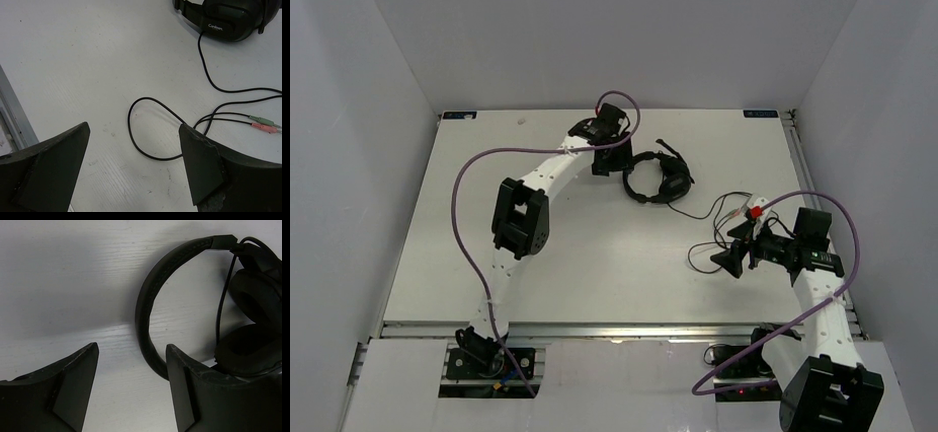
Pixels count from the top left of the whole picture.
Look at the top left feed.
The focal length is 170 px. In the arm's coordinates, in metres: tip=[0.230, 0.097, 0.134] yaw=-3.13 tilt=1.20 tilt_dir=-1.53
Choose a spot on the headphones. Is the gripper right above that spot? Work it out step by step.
Headphones: pixel (229, 17)
Going straight down, the gripper lands at: (142, 143)
Gap right in the image ≈ 0.131 m
Gap up in the image ≈ 0.174 m
Image right, in the arm's axes = (cos(yaw), sin(yaw)) = (cos(-3.13), sin(-3.13)) = (-1.000, -0.012)
Image up, in the arm's axes = (-sin(yaw), cos(yaw)) = (0.012, -1.000)
Move = gap right × image right + gap up × image up = 0.131 × (-1.000, -0.012) + 0.174 × (0.012, -1.000) = (-0.129, -0.176) m
Goal = tip + move = (0.230, 0.097) + (-0.129, -0.176) = (0.101, -0.079) m
Distance to move = √((-0.129)² + (-0.176)²) = 0.218 m
Lined up (within 0.02 m)? 0.218 ≥ 0.02, so no
